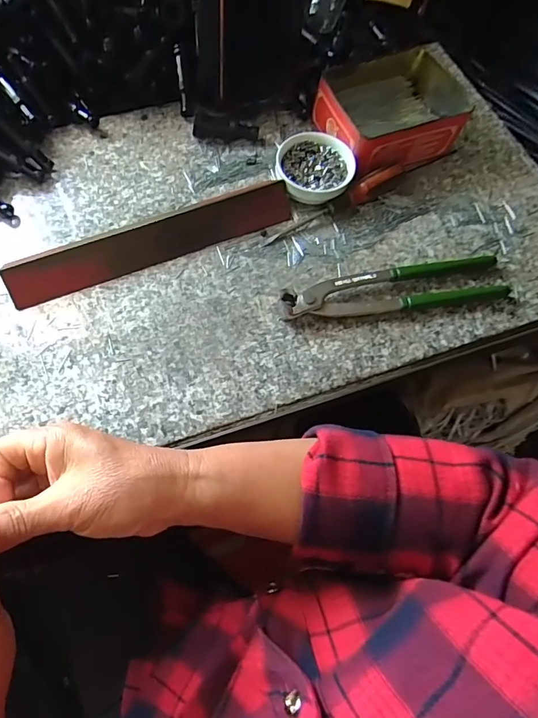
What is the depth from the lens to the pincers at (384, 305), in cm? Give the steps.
Edges: (280, 316), (508, 287)
Actual span parallel to the image plane ≈ 19.7 cm
Apparent span = √((508 − 280)² + (316 − 287)²) = 230 px
Focal length ≈ 440 px
Depth = focal length × actual span ÷ apparent span = 440 × 19.7 ÷ 230 = 37.7 cm
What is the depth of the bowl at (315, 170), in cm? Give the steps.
Edges: (274, 169), (356, 168)
Actual span parallel to the image plane ≈ 7.8 cm
Apparent span = √((356 − 274)² + (169 − 168)²) = 82 px
Depth = focal length × actual span ÷ apparent span = 440 × 7.8 ÷ 82 = 41.9 cm
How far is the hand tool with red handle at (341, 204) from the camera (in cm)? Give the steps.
Edges: (270, 245), (399, 163)
Actual span parallel to the image plane ≈ 14.1 cm
Apparent span = √((399 − 270)² + (245 − 163)²) = 153 px
Depth = focal length × actual span ÷ apparent span = 440 × 14.1 ÷ 153 = 40.5 cm
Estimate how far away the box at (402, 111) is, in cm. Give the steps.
Edges: (315, 127), (465, 90)
Actual span parallel to the image plane ≈ 15.2 cm
Apparent span = √((465 − 315)² + (127 − 90)²) = 154 px
Depth = focal length × actual span ÷ apparent span = 440 × 15.2 ÷ 154 = 43.4 cm
